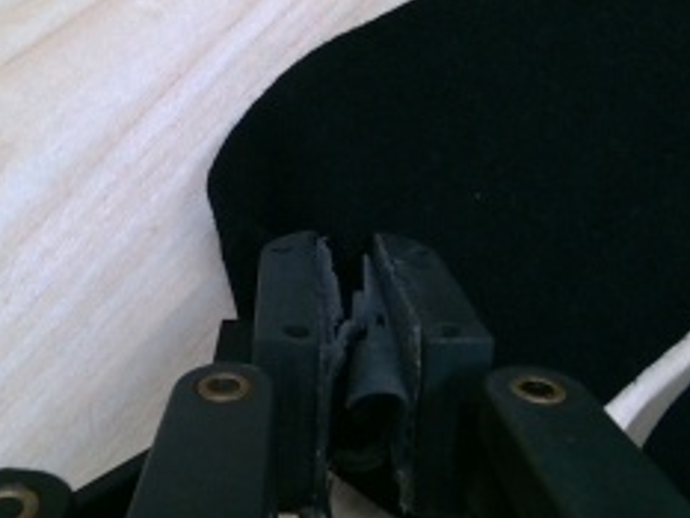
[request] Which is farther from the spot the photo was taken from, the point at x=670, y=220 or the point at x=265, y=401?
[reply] point at x=670, y=220
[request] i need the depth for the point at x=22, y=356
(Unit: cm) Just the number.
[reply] 10.9
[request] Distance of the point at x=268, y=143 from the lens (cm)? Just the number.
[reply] 11.1
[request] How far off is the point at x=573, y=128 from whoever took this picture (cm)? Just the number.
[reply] 12.1
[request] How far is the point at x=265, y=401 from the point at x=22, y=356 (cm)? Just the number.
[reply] 6.5
